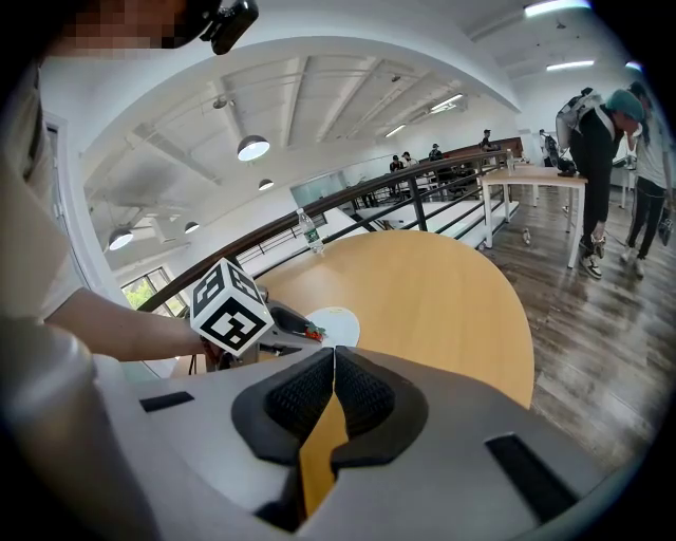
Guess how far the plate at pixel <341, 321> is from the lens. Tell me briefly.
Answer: Roughly 0.29 m.
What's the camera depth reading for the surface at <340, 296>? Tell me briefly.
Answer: It's about 0.39 m away.
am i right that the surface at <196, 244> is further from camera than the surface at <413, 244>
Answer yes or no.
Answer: yes
